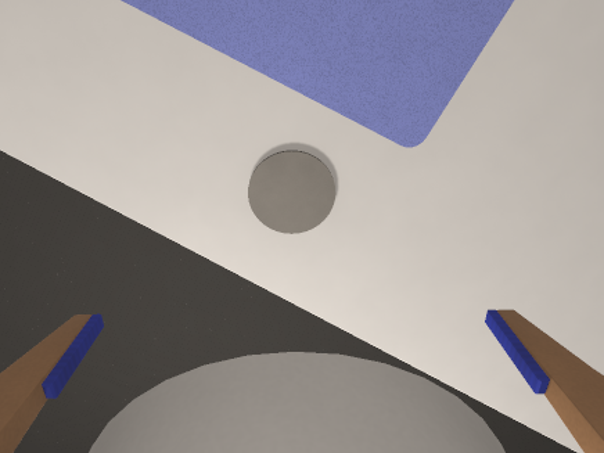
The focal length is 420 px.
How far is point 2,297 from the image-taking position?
46.88 inches

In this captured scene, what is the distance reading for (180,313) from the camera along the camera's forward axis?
123.8cm

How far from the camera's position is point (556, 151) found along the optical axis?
0.401 metres

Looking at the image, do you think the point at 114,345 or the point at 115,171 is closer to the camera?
the point at 115,171

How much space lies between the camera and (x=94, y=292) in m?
1.196

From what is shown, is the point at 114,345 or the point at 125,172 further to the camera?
the point at 114,345

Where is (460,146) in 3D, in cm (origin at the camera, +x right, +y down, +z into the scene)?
(14.8, -7.4, 39.5)

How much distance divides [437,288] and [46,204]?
1028 mm

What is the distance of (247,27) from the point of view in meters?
0.345

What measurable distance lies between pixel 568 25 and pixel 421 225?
20.4 cm

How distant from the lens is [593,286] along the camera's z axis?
1.539ft

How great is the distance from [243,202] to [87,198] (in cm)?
82.8

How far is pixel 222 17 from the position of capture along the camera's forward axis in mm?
341

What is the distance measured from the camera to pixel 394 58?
0.360 metres

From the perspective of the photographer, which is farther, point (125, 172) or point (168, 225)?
point (168, 225)

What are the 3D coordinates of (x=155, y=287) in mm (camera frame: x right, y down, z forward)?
(-425, 178, 1194)

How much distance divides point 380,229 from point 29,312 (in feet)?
4.004
